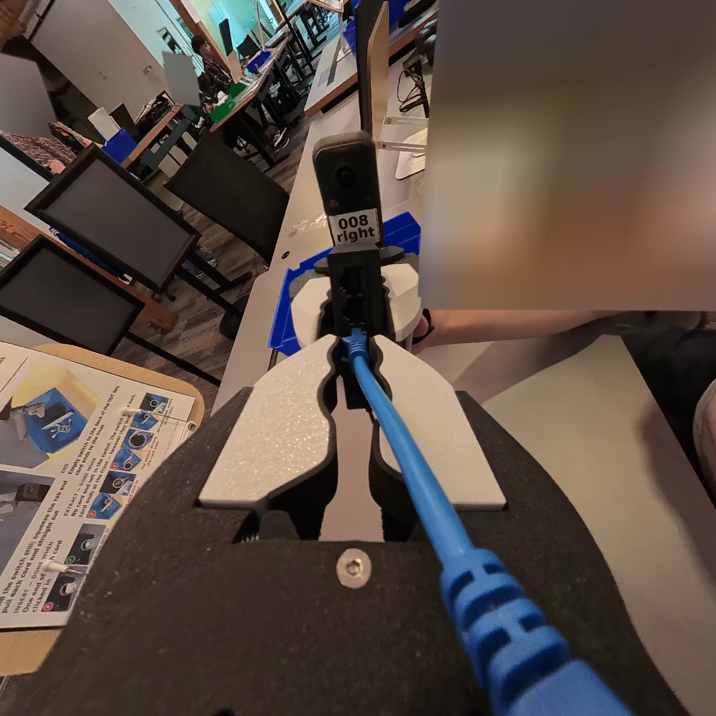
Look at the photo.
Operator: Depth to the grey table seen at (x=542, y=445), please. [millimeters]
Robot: 344 millimeters
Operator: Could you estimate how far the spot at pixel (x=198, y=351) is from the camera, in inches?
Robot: 97.5 inches
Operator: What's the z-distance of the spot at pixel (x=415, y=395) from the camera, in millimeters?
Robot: 93 millimeters
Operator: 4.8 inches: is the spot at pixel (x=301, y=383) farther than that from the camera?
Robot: No
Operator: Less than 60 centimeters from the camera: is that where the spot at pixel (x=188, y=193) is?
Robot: No
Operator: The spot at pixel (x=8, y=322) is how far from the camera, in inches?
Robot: 122.0 inches
